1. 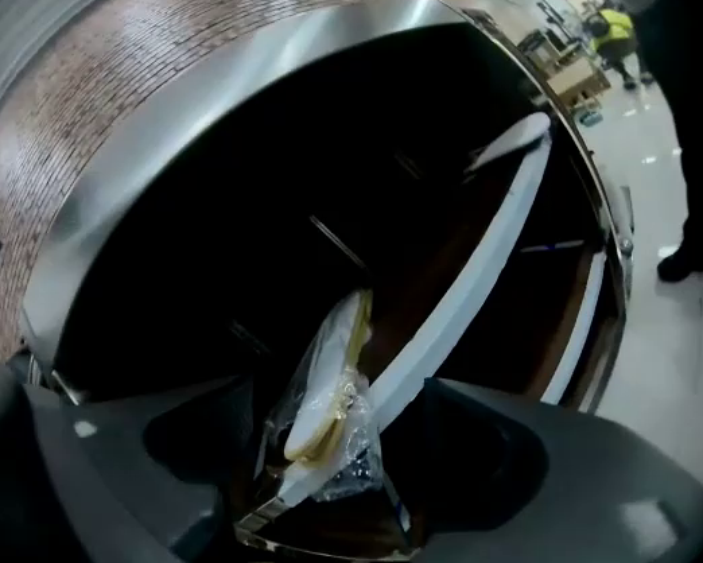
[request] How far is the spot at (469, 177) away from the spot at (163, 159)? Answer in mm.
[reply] The estimated distance from the spot at (163, 159) to the spot at (469, 177) is 492 millimetres.
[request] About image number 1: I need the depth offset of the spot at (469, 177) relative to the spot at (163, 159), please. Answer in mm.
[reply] The spot at (469, 177) sits deeper in the scene than the spot at (163, 159), by 279 millimetres.
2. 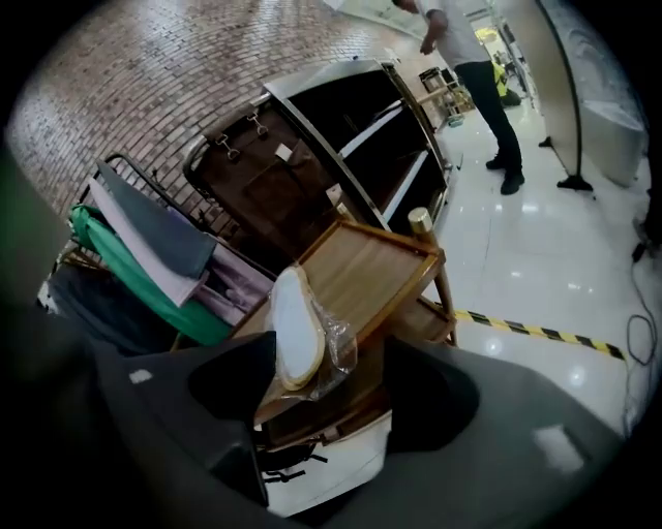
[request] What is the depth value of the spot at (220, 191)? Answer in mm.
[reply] In this image, the depth of the spot at (220, 191) is roughly 344 millimetres.
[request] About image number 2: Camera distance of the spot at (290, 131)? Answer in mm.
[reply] In camera coordinates, the spot at (290, 131) has a depth of 369 millimetres.
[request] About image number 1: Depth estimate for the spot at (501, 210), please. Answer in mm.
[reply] Seen from the camera, the spot at (501, 210) lies at a depth of 205 millimetres.
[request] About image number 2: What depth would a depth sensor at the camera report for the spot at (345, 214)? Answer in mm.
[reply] Along the camera's viewing axis, the spot at (345, 214) is 369 millimetres out.
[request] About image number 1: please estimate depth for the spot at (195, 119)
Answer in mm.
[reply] The camera is separated from the spot at (195, 119) by 101 millimetres.
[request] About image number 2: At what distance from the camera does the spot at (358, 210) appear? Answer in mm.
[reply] The camera sees the spot at (358, 210) at a depth of 508 millimetres.
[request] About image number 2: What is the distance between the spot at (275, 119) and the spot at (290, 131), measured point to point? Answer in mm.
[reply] The actual distance between the spot at (275, 119) and the spot at (290, 131) is close to 56 millimetres.
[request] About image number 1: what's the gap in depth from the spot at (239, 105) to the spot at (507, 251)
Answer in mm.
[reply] Seen from the camera, the spot at (507, 251) lies further off than the spot at (239, 105) by about 81 millimetres.
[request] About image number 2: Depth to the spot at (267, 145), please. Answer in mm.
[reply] The camera sees the spot at (267, 145) at a depth of 349 millimetres.
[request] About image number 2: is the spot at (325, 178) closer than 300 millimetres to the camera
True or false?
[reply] False
